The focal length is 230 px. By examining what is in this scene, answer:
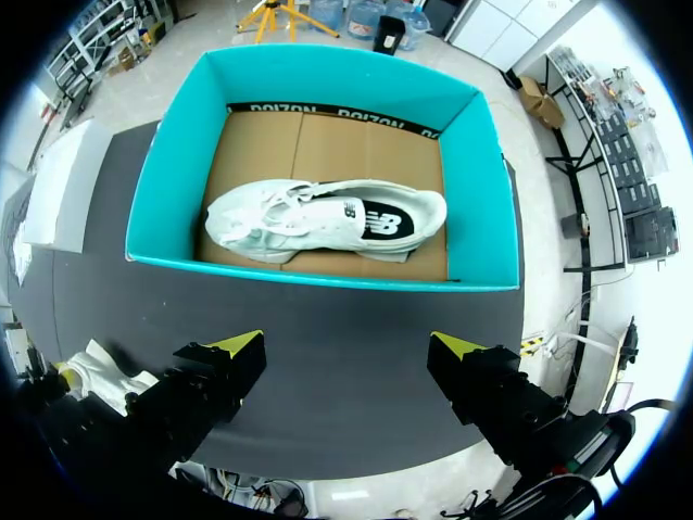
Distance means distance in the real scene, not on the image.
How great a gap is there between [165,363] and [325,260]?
1.083ft

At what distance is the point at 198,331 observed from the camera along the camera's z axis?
11.29 inches

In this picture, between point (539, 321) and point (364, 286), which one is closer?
point (364, 286)

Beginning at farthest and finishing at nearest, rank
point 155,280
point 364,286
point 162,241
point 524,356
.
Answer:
point 524,356, point 155,280, point 162,241, point 364,286

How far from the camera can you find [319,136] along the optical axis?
334mm

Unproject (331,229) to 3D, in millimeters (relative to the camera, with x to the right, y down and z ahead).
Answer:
(-16, -32, 244)

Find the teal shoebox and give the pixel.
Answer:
(315, 276)

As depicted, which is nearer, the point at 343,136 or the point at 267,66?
the point at 267,66

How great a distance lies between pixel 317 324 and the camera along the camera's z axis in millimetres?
317

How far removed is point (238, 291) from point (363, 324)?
187 millimetres

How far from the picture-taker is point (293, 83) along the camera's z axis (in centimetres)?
25.9

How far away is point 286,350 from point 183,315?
0.173 metres

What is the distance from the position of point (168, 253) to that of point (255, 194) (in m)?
0.131

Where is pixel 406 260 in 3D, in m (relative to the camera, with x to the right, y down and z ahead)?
(0.089, 0.000, 0.334)

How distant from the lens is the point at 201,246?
0.291 meters

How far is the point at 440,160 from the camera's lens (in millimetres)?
363

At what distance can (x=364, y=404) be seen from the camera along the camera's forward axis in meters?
0.317

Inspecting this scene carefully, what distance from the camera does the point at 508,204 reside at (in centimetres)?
21.3
